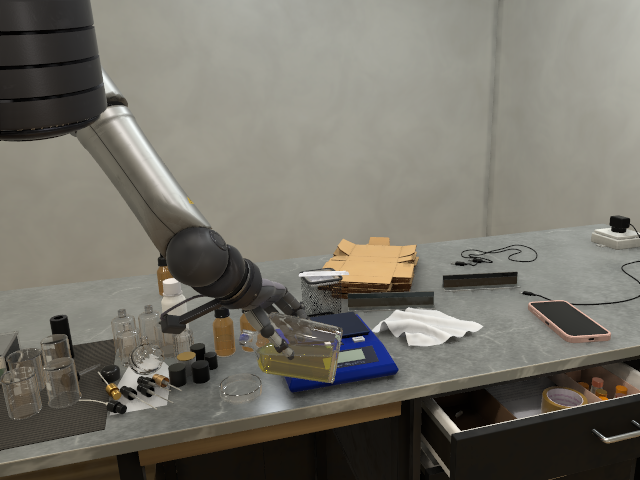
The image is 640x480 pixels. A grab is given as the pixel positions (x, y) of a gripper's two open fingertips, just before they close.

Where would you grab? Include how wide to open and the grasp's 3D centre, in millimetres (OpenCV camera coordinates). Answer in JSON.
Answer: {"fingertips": [[105, 417], [126, 403]], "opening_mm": 37, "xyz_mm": [-283, 235, 716]}

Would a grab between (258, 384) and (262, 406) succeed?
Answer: No

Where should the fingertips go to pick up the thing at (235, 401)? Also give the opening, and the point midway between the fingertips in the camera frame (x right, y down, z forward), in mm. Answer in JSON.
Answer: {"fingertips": [[234, 392], [248, 411]], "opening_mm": 56, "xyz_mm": [-110, 227, 726]}

